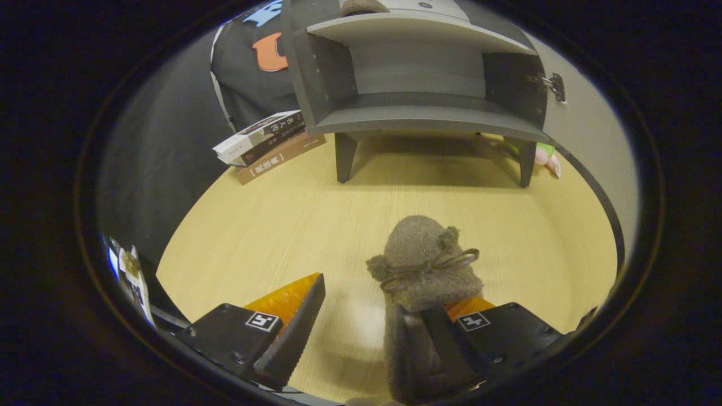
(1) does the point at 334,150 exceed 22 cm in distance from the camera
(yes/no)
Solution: Yes
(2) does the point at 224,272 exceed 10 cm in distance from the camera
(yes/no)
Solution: Yes
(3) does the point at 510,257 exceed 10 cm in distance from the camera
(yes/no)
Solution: Yes
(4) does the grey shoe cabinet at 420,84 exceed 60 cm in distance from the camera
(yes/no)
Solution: No
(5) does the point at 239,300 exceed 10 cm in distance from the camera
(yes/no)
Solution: Yes
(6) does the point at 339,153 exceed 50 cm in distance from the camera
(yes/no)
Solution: No
